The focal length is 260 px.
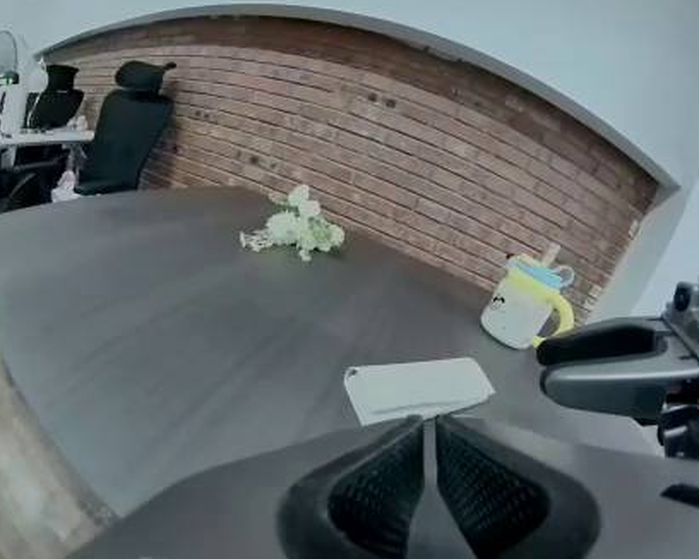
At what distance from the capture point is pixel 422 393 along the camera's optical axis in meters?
0.223

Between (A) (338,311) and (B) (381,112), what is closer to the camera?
(A) (338,311)

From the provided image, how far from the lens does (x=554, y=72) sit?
492mm

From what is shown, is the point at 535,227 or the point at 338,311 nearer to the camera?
the point at 338,311

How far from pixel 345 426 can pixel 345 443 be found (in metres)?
0.144

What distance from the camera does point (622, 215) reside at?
0.602 metres

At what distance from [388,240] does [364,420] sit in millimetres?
791

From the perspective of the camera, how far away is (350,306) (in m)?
0.397

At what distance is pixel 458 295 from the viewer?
1.935 ft

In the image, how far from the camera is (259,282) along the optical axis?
1.258 ft

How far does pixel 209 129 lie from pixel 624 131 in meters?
1.576

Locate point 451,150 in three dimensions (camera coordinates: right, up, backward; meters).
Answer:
(0.321, 0.446, -0.776)

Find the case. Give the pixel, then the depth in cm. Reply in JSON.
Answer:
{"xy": [420, 388], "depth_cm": 22.7}

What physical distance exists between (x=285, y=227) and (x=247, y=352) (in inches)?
12.86

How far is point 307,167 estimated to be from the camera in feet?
3.157

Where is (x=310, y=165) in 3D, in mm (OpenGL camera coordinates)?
(-156, 423, -957)

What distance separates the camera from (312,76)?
861mm
